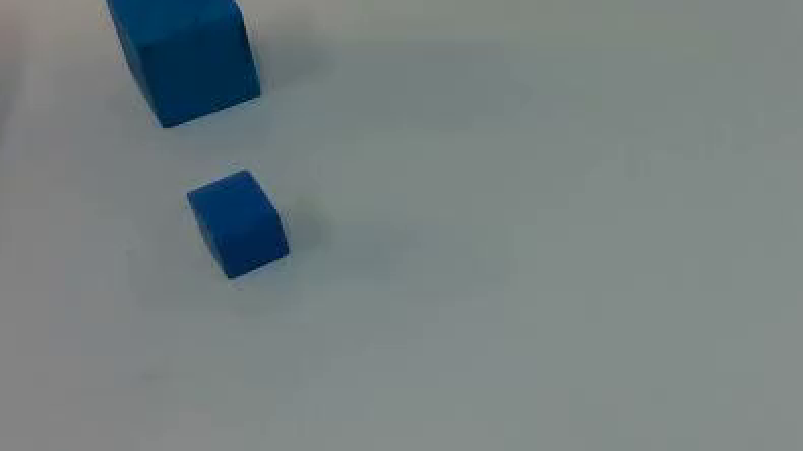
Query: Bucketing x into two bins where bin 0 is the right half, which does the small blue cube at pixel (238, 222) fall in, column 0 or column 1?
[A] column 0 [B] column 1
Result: [B]
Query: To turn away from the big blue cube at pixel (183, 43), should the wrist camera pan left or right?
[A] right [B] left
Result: [A]
